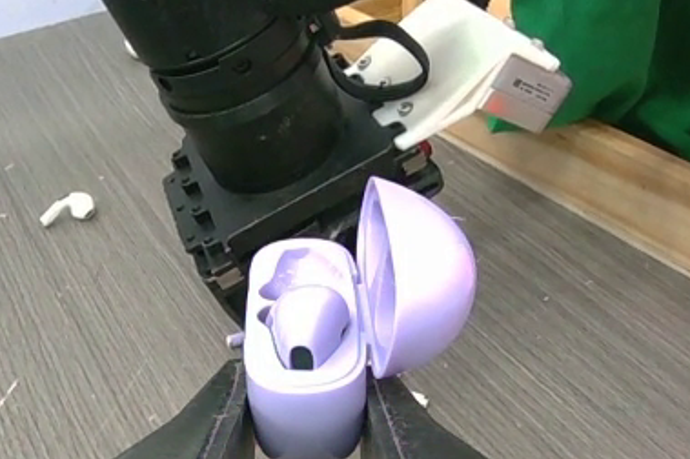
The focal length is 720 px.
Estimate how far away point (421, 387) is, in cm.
32.6
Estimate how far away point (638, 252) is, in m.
0.385
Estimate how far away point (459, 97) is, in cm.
25.7
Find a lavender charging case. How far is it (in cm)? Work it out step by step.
Position in the image: (334, 316)
Endpoints: (251, 410), (438, 206)
Span in pixels = √((438 − 251)² + (410 − 206)²) = 277 px
Physical span ≈ 4.6 cm
Depth = focal length × physical span / span in pixels = 720 × 4.6 / 277 = 12.0 cm
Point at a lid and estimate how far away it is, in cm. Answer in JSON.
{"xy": [414, 255], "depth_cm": 11.3}
